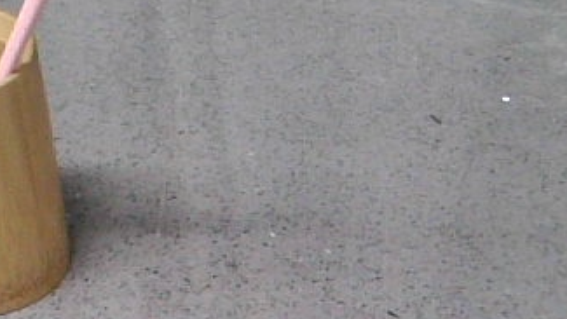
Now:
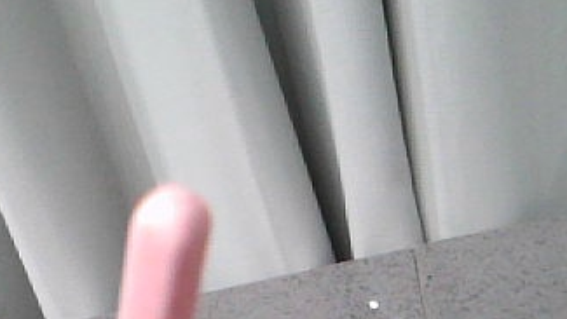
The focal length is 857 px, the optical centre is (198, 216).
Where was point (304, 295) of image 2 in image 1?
out of view
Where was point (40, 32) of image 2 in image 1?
out of view
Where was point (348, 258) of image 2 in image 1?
out of view
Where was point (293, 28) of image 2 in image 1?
out of view
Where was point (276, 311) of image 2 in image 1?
out of view
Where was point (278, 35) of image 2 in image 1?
out of view
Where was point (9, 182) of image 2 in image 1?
out of view
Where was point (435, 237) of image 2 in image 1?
out of view
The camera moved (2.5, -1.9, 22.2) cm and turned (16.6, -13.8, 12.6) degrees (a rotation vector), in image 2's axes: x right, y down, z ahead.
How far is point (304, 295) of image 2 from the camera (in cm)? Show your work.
Match in image 1: out of view, so can't triangulate
Depth by eye: about 47.5 cm
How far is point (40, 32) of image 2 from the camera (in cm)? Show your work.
Match in image 1: out of view, so can't triangulate
Depth by eye: about 48.9 cm
